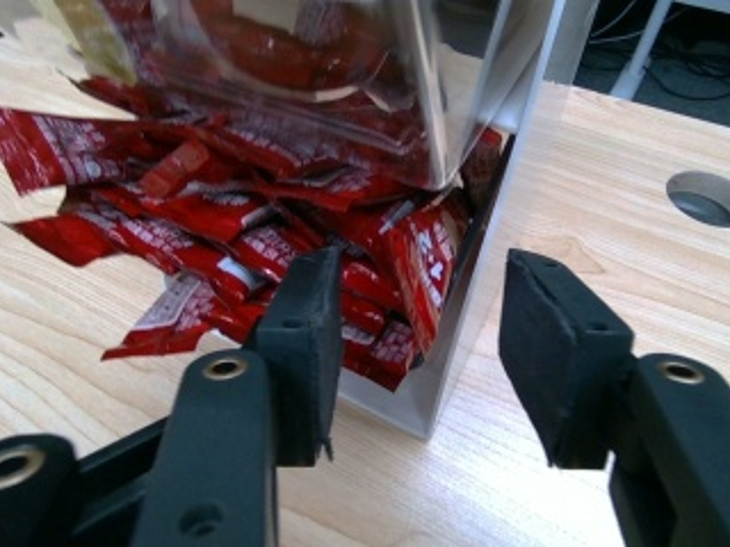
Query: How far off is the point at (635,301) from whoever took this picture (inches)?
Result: Approximately 9.5 in
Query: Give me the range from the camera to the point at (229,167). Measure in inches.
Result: Approximately 5.0 in
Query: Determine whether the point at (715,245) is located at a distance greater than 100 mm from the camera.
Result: Yep
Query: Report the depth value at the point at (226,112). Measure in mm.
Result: Approximately 117 mm
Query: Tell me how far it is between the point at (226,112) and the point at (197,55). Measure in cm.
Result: Approximately 1.5 cm
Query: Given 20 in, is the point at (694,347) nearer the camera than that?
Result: Yep
